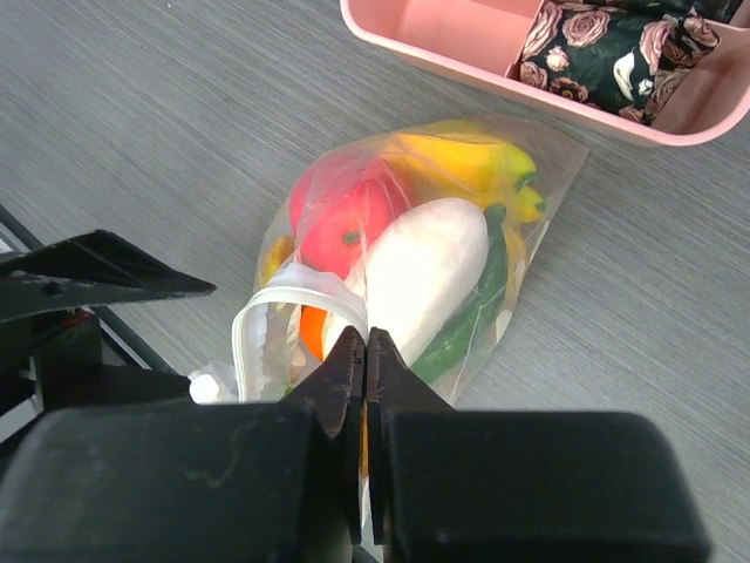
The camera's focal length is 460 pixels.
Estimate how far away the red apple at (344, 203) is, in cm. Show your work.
Actual span ~ 7.1 cm
Edges: (300, 252), (384, 160)
Span in the image = sqrt((384 - 300)**2 + (252 - 160)**2) = 125 px
Depth = focal length * actual span / span in the image = 460 * 7.1 / 125 = 26.1 cm
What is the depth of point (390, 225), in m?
0.23
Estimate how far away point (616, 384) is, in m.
0.33
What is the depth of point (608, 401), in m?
0.34
